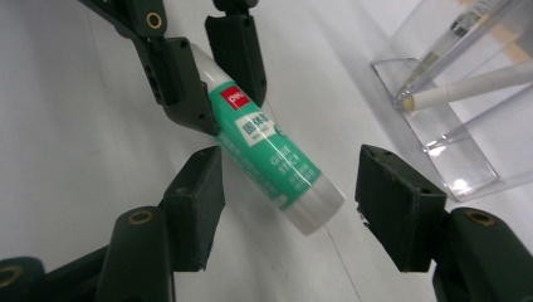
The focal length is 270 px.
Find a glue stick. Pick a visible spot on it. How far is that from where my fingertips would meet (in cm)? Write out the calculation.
Where the fingertips would meet: at (287, 171), depth ≈ 11.2 cm
Glue stick: at (308, 198), depth ≈ 10.7 cm
Forward = object depth - fingertip depth = 10.7 - 11.2 = -0.5 cm
Right of the fingertips ≈ 0.8 cm
Down from the fingertips ≈ 1.0 cm
Distance = sqrt(forward^2 + right^2 + down^2) = sqrt((-0.5)^2 + 0.8^2 + 1.0^2) = 1.4 cm
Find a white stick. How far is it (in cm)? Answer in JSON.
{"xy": [513, 76], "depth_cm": 13.9}
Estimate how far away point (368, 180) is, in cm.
9.2
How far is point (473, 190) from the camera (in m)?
0.18
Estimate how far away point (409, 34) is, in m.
0.19
